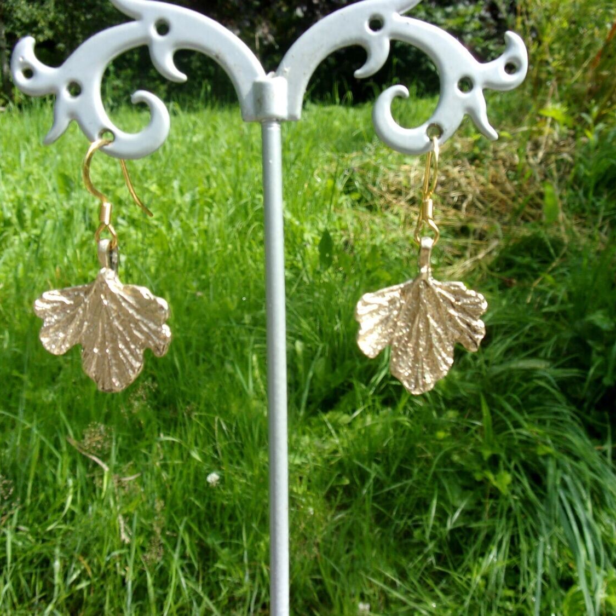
Prompt: What's the z-distance of the earring hook at (102, 196) from the camera? A rough figure will do.
Response: Approx. 7 inches

Prompt: Measure point (372, 310) to the earring hook at (102, 196), straight line. A rough figure will do.
Response: Approx. 2 inches

Prompt: Estimate the camera's range to the gold leaf earring at (421, 310). A rough figure will do.
Response: Approx. 8 inches

Prompt: quick q: point (111, 354) under 4.2 inches from the cam? (yes/no)
Response: No

Prompt: Would point (340, 24) be more than 4 inches from the camera in this shot? (yes/no)
Response: Yes

Prompt: How far away from the viewer does point (139, 307) sit? A rough figure will do.
Response: Approx. 7 inches

